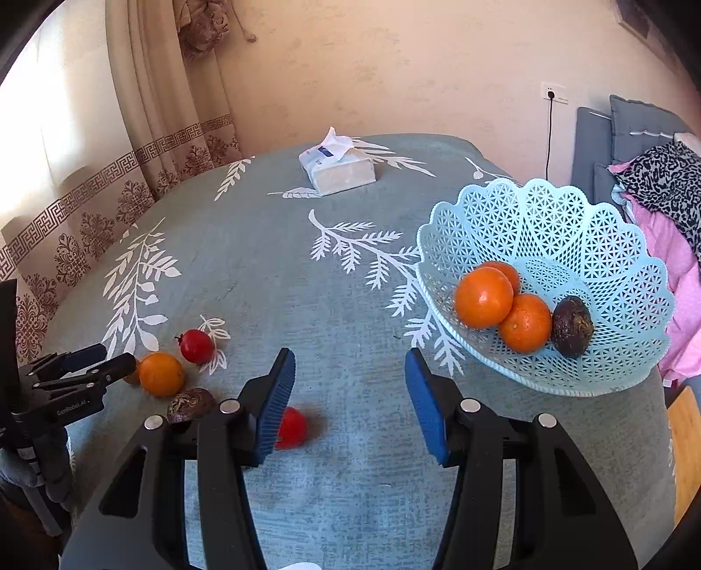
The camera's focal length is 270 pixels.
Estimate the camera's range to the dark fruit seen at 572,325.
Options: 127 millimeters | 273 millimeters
127 millimeters
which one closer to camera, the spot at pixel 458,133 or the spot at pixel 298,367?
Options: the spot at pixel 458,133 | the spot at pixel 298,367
the spot at pixel 298,367
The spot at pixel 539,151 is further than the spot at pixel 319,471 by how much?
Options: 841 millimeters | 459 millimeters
841 millimeters
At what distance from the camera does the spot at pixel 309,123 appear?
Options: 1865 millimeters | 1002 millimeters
1002 millimeters
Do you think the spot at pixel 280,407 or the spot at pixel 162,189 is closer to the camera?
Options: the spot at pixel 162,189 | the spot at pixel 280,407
the spot at pixel 280,407
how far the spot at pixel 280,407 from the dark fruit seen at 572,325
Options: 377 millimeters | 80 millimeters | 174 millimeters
174 millimeters
